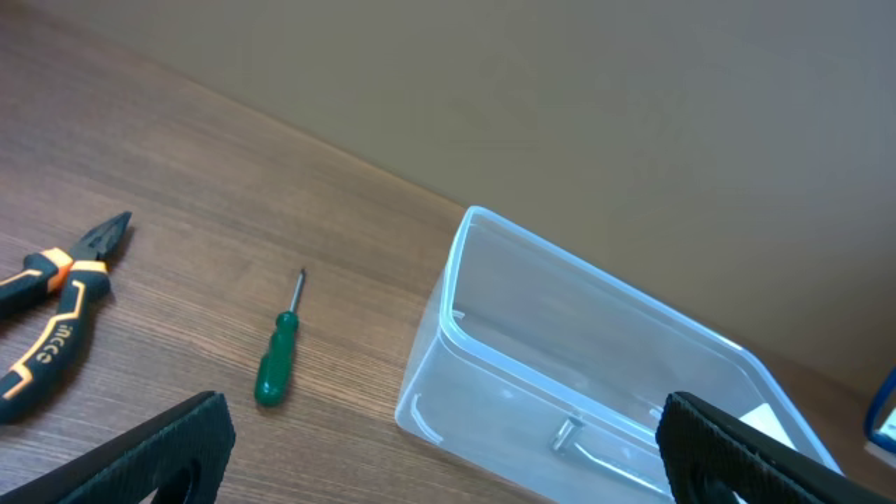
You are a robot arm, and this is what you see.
Q1. how far is the screwdriver @ (275,370) away from the gripper tips
[m]
A1. Approx. 0.206 m.

Q2. how far is the container @ (552,359) away from the gripper tips
[m]
A2. Approx. 0.364 m.

Q3. how far is the pliers @ (58,270) away from the gripper tips
[m]
A3. Approx. 0.273 m.

